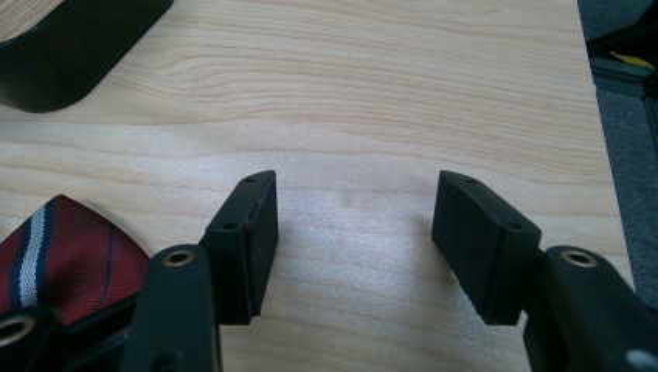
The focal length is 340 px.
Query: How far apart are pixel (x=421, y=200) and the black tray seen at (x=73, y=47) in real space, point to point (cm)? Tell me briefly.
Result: Close to 14.1 cm.
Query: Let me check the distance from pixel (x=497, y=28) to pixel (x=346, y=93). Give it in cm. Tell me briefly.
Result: Straight line: 8.5 cm.
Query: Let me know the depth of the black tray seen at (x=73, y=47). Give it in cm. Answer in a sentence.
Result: The camera is 12.6 cm from the black tray seen at (x=73, y=47).
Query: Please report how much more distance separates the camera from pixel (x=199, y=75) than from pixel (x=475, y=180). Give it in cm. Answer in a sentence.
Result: The gap is 5.8 cm.
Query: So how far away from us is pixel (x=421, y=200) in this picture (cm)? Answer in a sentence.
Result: The camera is 11.7 cm from pixel (x=421, y=200).
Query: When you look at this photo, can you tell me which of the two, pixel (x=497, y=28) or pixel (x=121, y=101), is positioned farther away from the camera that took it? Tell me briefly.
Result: Looks like pixel (x=497, y=28).
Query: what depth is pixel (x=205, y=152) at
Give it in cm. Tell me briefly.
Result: Roughly 12.5 cm.
